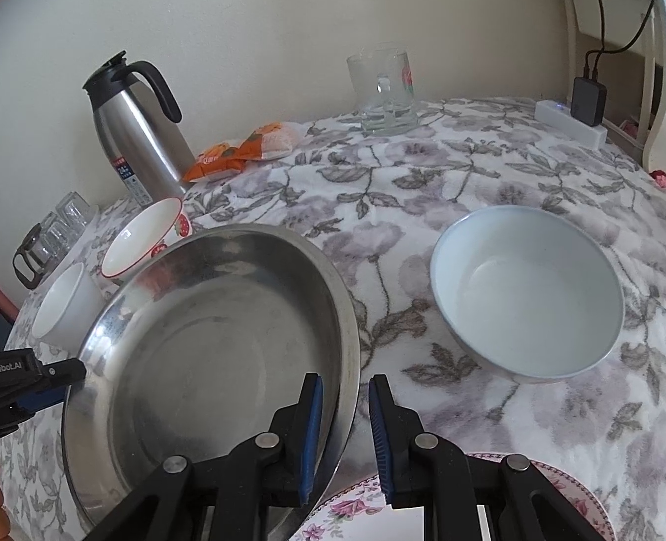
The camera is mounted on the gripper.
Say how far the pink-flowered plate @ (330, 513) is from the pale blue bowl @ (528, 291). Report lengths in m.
0.168
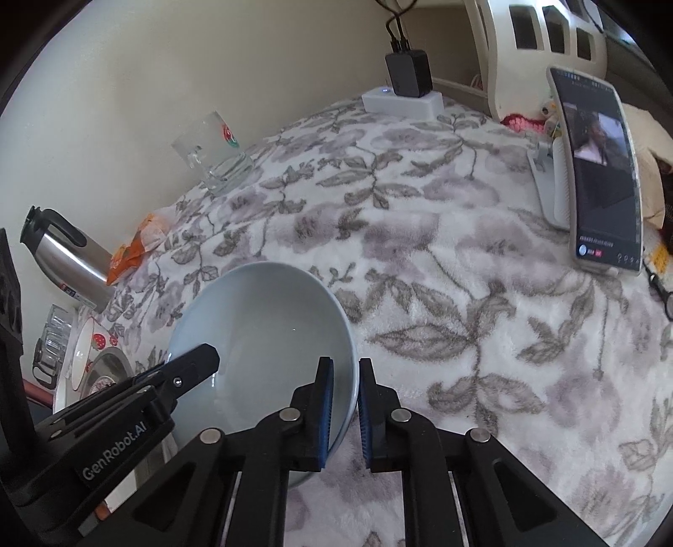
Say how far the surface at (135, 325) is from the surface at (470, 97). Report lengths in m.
0.594
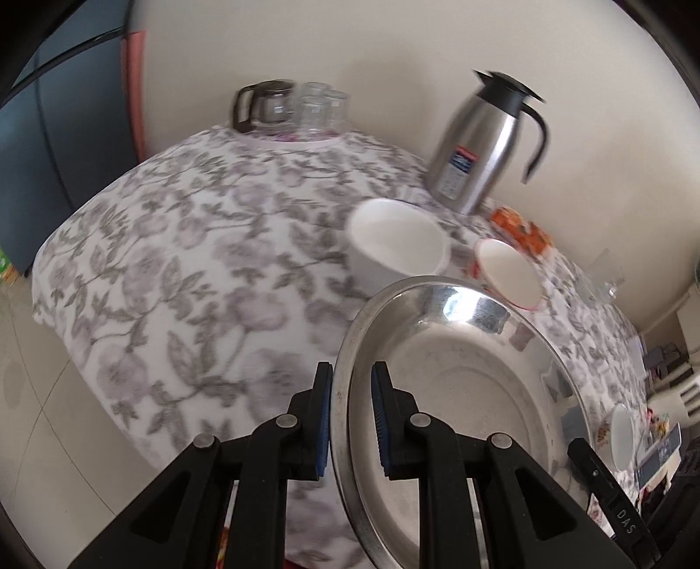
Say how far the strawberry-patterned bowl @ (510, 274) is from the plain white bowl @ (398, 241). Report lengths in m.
0.171
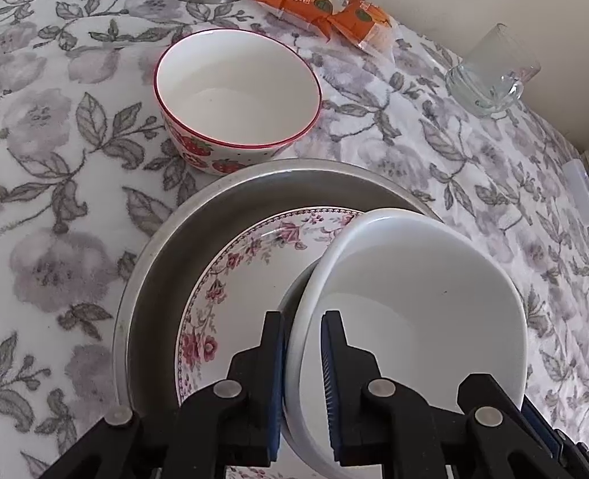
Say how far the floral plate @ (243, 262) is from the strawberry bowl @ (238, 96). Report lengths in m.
0.160
